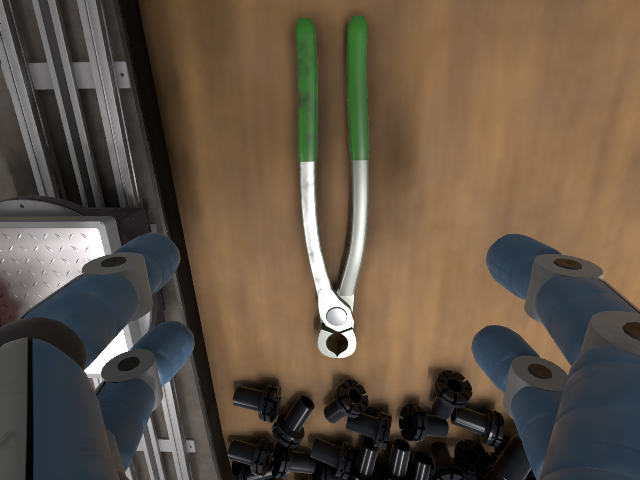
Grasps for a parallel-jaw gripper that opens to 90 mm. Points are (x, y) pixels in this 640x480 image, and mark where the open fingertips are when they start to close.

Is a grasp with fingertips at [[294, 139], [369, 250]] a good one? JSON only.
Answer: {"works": false, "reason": "finger_hits_object"}

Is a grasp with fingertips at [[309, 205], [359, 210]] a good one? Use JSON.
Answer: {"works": false, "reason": "too_narrow"}

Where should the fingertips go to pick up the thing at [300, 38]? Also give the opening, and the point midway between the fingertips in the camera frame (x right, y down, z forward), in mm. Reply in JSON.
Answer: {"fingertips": [[284, 209], [385, 209]], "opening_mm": 62, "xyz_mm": [9, -19, 218]}

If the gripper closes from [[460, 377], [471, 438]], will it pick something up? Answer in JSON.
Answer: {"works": false, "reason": "blocked"}

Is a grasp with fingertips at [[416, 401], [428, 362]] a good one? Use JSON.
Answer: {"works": false, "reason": "slips"}

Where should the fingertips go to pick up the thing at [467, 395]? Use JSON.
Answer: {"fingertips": [[441, 405], [455, 358]]}

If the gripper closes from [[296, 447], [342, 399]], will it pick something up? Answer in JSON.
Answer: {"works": false, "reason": "slips"}

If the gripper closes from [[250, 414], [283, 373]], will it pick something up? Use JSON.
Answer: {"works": true}

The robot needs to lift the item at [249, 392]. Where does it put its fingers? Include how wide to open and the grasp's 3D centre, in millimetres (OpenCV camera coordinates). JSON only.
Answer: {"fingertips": [[225, 384], [313, 431]], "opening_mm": 78, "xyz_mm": [-37, 127, 270]}

